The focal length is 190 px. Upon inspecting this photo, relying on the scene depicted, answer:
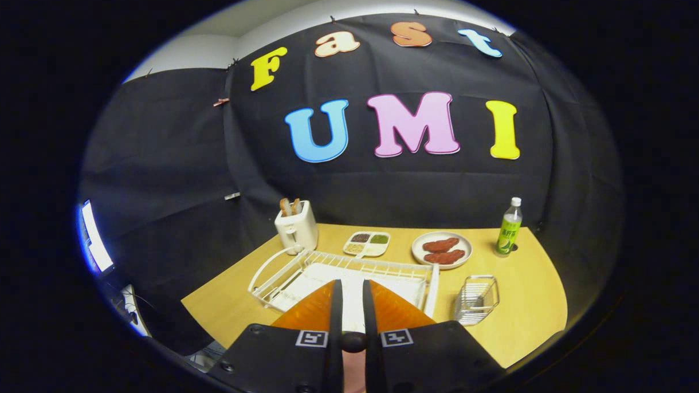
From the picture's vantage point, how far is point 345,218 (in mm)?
874

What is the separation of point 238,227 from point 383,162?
0.874m

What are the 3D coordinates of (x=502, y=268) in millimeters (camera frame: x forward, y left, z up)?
(371, -450, -235)

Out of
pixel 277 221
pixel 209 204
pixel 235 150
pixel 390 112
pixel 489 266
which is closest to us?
pixel 489 266

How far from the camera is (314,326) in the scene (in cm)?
7.2

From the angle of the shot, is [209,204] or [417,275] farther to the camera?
[209,204]

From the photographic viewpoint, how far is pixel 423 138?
0.661 metres

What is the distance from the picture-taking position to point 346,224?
2.892 feet

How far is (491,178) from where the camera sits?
61.8 centimetres

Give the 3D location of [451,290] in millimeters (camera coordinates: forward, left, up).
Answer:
(362, -255, -268)

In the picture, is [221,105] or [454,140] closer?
[454,140]

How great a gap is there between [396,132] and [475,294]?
0.675 m

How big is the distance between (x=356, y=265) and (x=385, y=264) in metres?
0.133

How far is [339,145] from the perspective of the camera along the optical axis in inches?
30.31

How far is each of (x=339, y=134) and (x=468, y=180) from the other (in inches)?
22.83

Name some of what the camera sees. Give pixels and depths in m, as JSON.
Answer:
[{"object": "white dish rack", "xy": [311, 282], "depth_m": 0.480}]

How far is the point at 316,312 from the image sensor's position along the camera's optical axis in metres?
0.086

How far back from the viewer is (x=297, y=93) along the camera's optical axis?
0.742 metres
